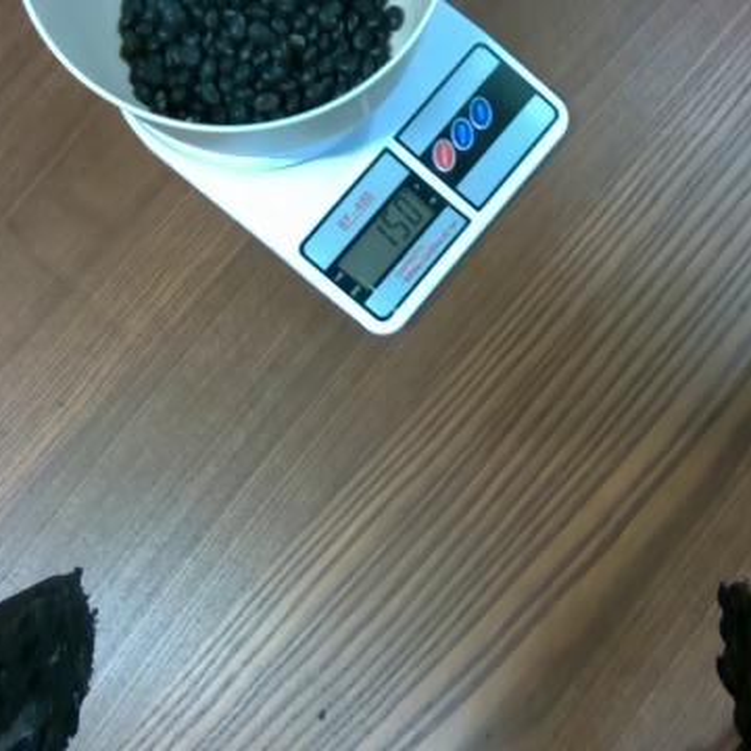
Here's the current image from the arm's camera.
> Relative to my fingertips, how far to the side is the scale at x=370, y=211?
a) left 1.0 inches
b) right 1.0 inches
a)
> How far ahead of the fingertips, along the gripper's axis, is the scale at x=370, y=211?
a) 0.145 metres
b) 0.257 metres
b)
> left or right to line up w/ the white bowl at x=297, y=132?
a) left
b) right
a)
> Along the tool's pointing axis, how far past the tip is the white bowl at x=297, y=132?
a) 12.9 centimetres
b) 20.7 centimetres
b)
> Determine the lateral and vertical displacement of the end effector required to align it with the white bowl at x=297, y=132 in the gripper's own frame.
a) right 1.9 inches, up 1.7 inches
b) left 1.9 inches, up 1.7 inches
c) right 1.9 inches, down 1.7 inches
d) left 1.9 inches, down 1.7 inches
b)
